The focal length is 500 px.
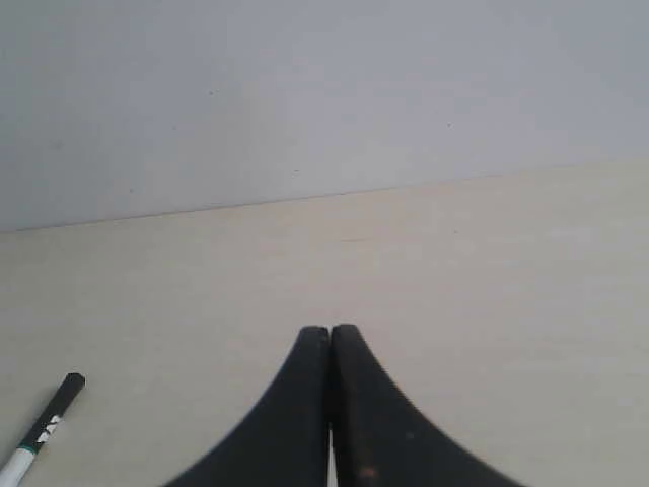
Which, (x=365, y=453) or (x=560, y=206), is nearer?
(x=365, y=453)

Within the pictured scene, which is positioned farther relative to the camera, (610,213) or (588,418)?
(610,213)

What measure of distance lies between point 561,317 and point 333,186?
1.125 ft

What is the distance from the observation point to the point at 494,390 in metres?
0.342

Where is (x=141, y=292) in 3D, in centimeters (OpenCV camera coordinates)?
(-19.0, 7.3, 52.6)

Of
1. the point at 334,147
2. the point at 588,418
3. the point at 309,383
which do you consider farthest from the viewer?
the point at 334,147

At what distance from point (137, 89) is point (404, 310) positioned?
43.4cm

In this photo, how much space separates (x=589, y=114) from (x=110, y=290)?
0.586 metres

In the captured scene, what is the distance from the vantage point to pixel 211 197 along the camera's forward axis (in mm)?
685

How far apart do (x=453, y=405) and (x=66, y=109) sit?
22.90 inches

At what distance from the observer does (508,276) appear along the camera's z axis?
454 millimetres

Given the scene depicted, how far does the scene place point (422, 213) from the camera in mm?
586

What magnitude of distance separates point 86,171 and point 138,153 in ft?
0.260

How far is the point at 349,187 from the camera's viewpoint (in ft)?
2.181

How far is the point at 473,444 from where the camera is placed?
28.9 centimetres

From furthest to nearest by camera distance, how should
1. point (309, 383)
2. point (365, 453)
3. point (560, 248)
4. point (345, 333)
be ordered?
point (560, 248), point (345, 333), point (309, 383), point (365, 453)

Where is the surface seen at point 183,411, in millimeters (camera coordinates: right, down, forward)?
(-101, 135, 363)

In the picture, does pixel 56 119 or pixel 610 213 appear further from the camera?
pixel 56 119

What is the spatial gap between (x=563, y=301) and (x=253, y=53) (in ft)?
1.422

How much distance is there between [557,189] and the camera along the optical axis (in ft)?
1.930

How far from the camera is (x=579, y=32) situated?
1.878ft

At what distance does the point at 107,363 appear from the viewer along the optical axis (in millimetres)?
427

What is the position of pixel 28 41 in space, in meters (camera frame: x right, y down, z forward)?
(-0.359, -0.222, 0.615)
